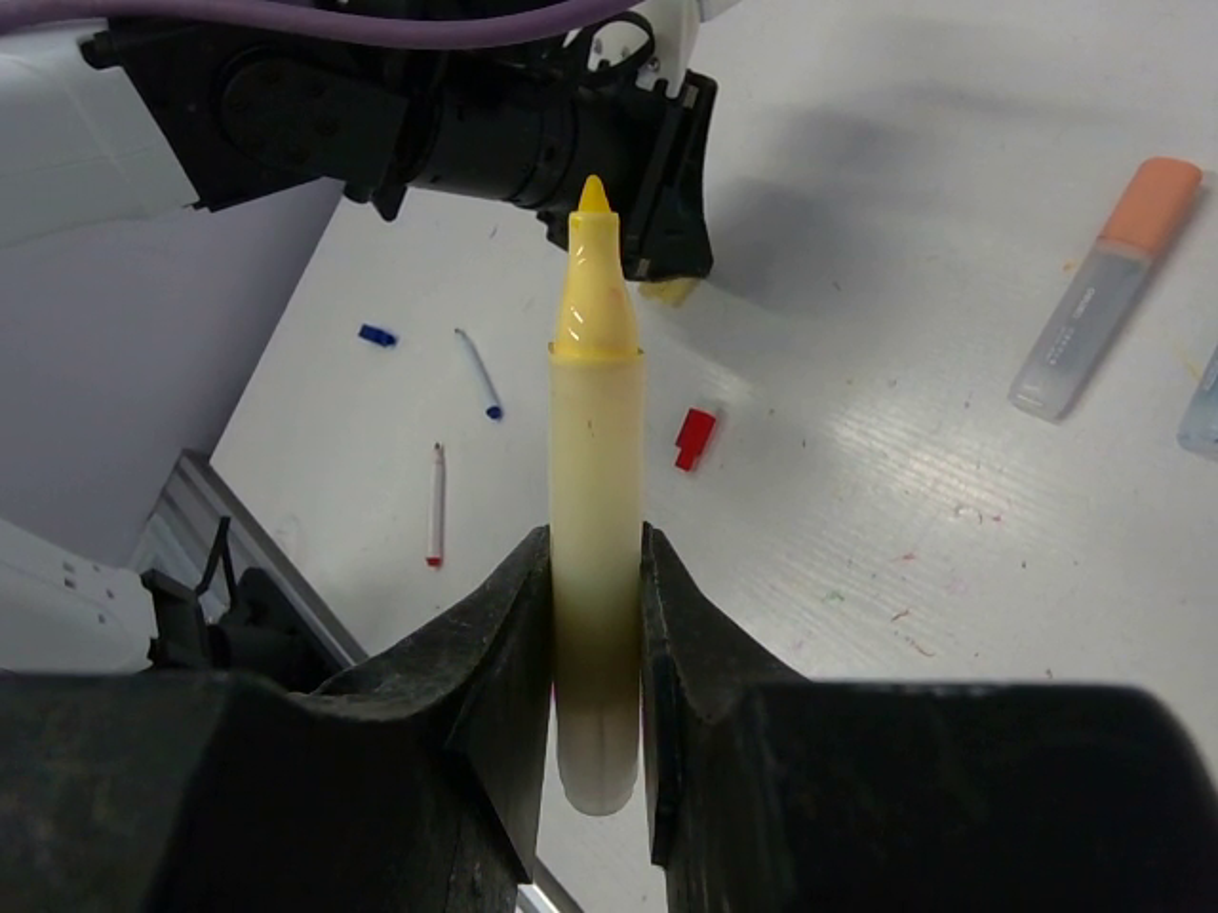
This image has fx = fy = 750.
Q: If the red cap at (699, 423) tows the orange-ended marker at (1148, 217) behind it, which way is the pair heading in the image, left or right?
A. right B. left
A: B.
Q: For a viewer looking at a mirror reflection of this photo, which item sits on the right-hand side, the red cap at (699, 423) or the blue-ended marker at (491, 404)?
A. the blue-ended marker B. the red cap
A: A.
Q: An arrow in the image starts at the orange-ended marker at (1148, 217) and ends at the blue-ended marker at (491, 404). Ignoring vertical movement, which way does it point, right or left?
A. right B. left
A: B.
